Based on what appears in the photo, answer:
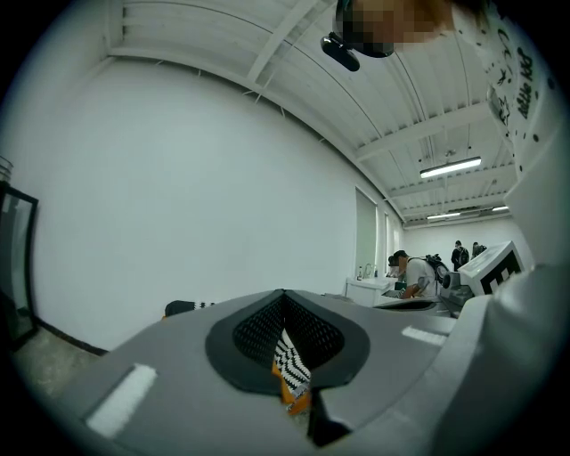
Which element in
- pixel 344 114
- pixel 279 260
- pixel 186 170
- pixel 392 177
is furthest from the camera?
pixel 392 177

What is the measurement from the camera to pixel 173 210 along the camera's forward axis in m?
0.715

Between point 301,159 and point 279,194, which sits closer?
point 279,194

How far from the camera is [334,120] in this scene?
1.461 metres

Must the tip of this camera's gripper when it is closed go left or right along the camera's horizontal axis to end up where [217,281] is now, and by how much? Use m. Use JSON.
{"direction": "left", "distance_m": 0.474}

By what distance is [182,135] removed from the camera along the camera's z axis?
75.0 cm

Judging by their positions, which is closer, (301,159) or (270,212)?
(270,212)

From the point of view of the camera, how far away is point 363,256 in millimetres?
2316

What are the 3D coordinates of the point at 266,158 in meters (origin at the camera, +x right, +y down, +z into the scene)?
(-0.175, -0.645, 1.171)

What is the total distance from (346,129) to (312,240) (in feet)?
5.398

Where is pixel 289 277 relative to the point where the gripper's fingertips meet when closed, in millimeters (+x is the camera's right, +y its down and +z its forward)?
(23, 405, 1064)

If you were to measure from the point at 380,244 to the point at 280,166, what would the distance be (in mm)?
2975

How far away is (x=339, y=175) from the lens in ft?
6.146

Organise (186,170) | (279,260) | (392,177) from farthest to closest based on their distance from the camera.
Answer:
(392,177)
(279,260)
(186,170)

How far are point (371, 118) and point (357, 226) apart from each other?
5.606 feet

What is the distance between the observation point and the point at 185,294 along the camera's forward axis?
0.698 metres

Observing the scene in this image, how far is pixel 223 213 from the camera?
36.06 inches

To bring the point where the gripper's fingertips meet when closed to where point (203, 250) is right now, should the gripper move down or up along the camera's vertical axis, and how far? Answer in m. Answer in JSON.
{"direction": "down", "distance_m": 0.105}

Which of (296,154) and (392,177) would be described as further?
(392,177)

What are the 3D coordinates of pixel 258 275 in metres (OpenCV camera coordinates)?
(-0.211, 0.385, 1.014)

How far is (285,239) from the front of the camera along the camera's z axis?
3.919 ft

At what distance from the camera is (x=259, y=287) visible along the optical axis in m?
1.003

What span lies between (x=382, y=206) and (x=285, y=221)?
10.442 feet

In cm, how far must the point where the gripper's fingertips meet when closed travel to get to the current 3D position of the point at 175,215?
94.6

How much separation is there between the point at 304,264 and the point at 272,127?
57.87 inches

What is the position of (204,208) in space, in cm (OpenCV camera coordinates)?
(-55.6, -12.4, 83.9)

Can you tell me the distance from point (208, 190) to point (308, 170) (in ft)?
3.576
